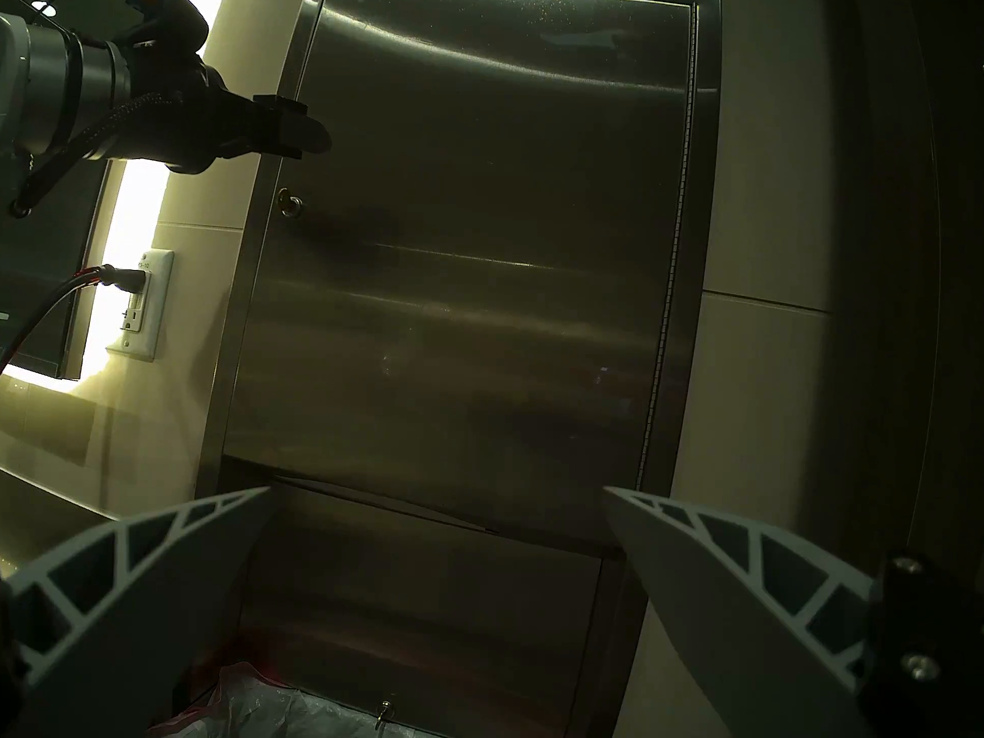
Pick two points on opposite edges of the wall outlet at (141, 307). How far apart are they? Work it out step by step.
Real size ≈ 11.9 cm
Edges: (129, 355), (157, 249)
Size in pixels = √((157 - 129)² + (355 - 249)²) = 110 px
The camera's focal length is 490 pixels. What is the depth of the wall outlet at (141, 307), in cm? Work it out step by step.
Distance from the camera = focal length · real size / size in pixels = 490 · 11.9 / 110 = 53.0 cm
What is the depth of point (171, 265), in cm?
51.1
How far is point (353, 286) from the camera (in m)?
0.46
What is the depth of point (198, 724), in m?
0.44
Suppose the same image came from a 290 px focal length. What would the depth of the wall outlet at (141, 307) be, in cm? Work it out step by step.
Distance from the camera = focal length · real size / size in pixels = 290 · 11.9 / 110 = 31.4 cm
